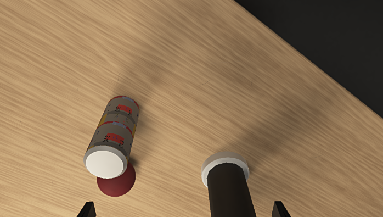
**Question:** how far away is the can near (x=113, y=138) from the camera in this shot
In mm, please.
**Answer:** 339

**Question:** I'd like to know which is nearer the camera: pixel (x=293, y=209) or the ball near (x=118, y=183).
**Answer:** ball near (x=118, y=183)

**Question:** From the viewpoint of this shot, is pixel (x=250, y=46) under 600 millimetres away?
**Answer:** yes

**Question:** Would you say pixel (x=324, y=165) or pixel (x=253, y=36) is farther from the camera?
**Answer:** pixel (x=324, y=165)

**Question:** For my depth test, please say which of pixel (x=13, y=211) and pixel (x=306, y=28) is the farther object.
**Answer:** pixel (x=306, y=28)

